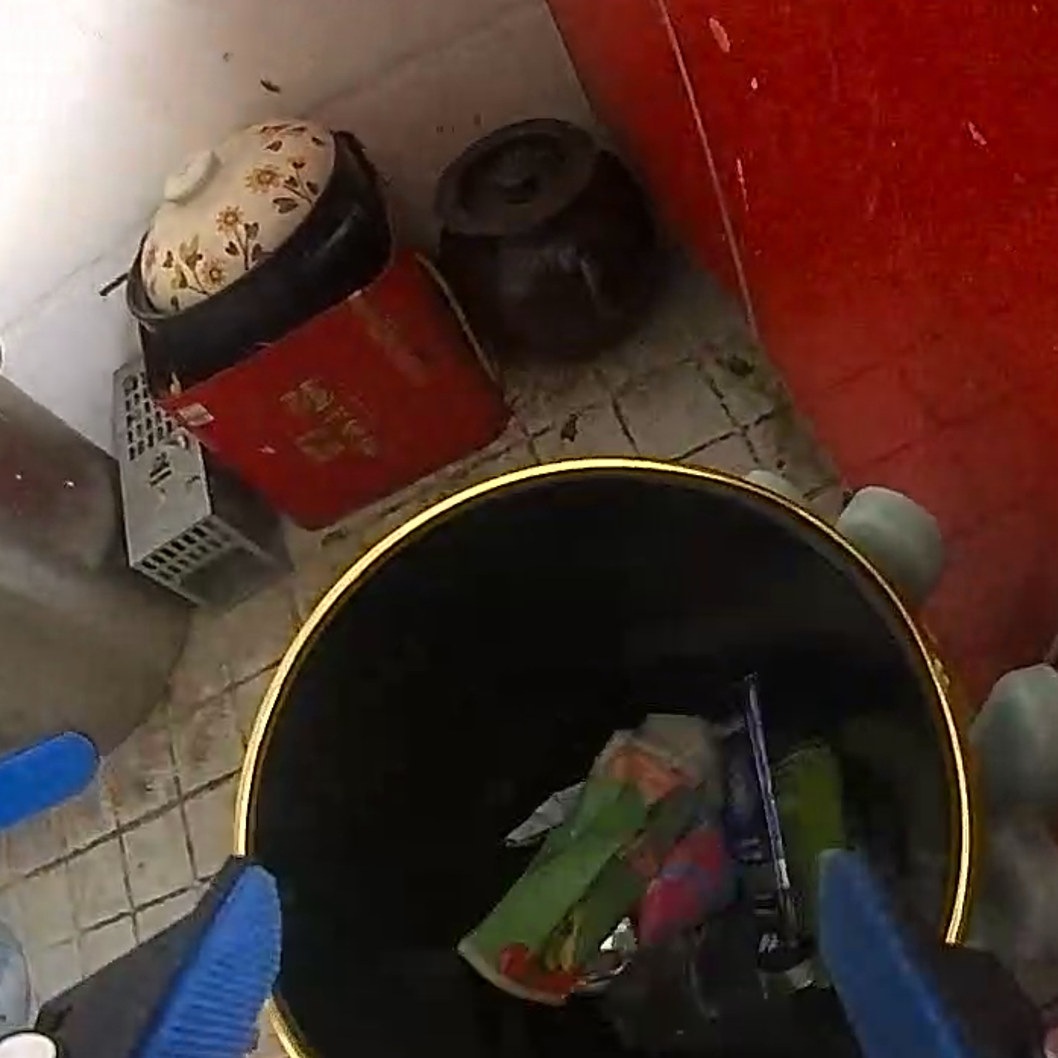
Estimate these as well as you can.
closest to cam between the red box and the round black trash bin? the round black trash bin
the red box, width about 25.8 cm
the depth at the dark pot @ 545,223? about 77.5 cm
